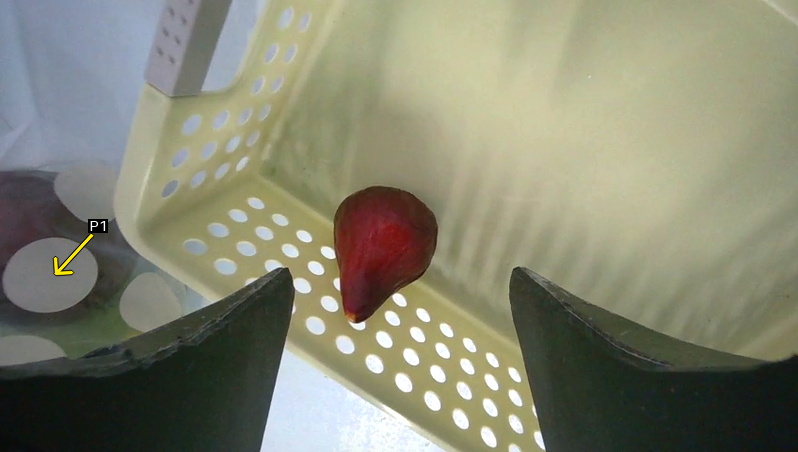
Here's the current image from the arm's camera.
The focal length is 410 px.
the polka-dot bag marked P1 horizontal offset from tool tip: 14 cm to the left
